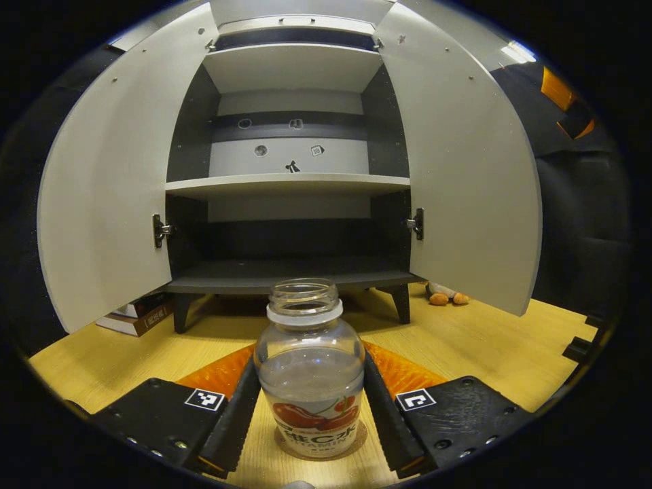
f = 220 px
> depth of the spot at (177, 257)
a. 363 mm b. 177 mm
a. 363 mm
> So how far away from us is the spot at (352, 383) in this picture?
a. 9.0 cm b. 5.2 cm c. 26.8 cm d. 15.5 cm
a. 9.0 cm
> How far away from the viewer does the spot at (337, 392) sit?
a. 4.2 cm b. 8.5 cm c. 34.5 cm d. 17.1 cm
b. 8.5 cm
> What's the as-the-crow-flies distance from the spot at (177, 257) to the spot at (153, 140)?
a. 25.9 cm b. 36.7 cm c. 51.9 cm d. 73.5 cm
a. 25.9 cm
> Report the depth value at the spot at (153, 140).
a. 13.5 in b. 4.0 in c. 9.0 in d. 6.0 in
c. 9.0 in
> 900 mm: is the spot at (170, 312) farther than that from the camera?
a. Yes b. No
b. No
